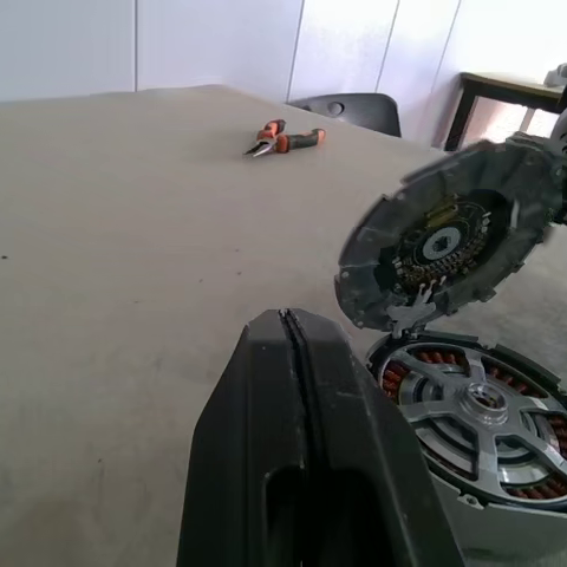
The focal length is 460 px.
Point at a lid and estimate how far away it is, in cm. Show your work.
Position in the image: (431, 251)
Endpoints: (336, 285), (560, 187)
Size in the image = sqrt((560 - 336)**2 + (285 - 187)**2) = 244 px
Physical size ~ 8.6 cm
Distance = focal length * physical size / size in the image = 460 * 8.6 / 244 = 16.2 cm
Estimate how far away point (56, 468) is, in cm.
17.3
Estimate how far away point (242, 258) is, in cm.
32.1
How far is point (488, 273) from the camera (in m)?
0.190
